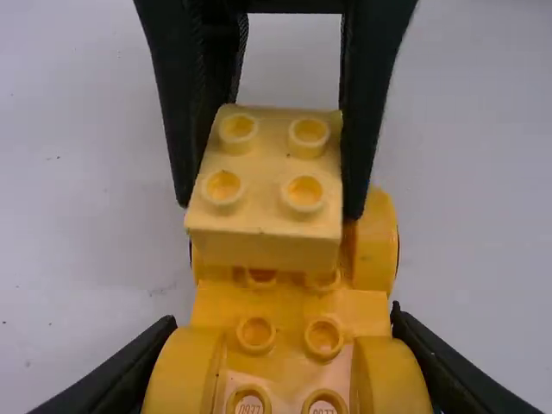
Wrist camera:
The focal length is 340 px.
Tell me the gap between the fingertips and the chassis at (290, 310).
1.3 cm
